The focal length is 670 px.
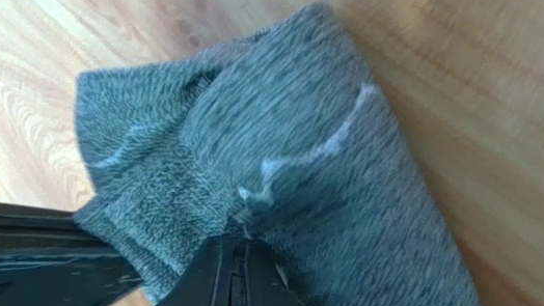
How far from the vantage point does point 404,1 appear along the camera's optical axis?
122 mm

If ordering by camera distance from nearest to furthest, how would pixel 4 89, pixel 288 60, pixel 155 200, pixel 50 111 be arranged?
pixel 288 60 → pixel 155 200 → pixel 50 111 → pixel 4 89

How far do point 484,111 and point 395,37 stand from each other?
0.072 feet

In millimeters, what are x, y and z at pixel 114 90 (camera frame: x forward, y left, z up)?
(147, 35, 14)

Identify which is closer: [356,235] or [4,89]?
[356,235]

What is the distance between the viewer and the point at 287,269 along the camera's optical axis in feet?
0.415

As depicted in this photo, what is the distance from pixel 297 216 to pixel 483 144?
0.035 m

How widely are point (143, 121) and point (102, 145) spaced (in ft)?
0.048

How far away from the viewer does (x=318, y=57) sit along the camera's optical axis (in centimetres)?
11.9

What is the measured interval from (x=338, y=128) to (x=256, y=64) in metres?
0.018

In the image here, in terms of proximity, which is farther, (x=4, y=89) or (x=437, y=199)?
(x=4, y=89)

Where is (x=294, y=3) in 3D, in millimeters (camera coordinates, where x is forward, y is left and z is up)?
(143, -4, 32)

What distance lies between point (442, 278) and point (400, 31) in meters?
0.045

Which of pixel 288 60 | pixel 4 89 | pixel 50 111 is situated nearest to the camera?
pixel 288 60

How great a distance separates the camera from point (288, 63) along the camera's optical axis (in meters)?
0.119

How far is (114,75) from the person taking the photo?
0.146 metres

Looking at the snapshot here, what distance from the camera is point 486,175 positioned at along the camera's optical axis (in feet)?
0.386

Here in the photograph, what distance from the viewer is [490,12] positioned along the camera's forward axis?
11.0 cm

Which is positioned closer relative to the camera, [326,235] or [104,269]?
[326,235]

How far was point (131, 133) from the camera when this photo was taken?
14.7 centimetres

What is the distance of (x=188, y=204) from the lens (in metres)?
0.143

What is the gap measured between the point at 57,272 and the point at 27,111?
0.164 metres

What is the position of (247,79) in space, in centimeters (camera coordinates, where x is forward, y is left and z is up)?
(12.1, 0.5, 1.3)
